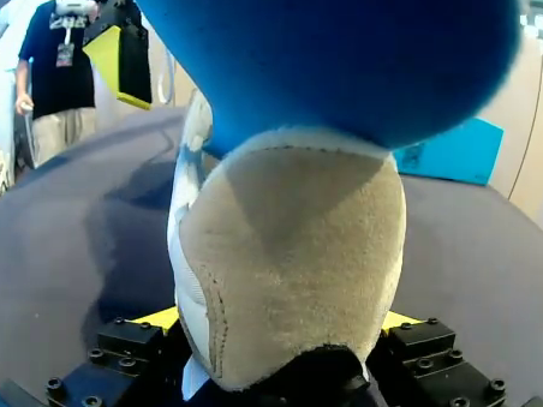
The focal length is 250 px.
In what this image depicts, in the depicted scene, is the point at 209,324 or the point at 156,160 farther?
the point at 156,160

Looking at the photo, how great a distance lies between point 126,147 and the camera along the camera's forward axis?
1.335ft

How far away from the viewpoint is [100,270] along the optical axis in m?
0.156

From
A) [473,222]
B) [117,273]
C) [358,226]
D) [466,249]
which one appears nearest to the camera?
[358,226]

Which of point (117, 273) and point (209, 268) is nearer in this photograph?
point (209, 268)

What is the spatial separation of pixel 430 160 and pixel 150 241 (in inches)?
17.50

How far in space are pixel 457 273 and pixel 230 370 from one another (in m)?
0.222

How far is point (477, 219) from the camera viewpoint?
0.924 ft

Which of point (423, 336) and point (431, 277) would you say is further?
point (431, 277)

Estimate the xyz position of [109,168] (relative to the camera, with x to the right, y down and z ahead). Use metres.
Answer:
(-0.239, -0.054, 0.318)

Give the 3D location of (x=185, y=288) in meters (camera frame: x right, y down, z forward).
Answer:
(-0.025, 0.024, 0.067)

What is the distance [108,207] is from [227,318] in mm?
236

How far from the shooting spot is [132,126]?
1.800 ft

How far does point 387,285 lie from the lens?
0.065 metres

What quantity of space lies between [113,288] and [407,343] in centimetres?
17.5

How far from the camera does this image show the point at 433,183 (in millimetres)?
380

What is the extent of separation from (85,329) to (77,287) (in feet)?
0.133

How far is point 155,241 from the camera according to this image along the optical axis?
0.634 feet

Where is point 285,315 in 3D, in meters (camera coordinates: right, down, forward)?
(0.004, 0.029, 0.062)

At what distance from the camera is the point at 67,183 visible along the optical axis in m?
0.272

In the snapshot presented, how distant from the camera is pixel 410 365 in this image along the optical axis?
6.0 centimetres

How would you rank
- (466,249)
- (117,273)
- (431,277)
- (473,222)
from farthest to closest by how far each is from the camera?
1. (473,222)
2. (466,249)
3. (431,277)
4. (117,273)

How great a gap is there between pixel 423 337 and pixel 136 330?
4.01 inches
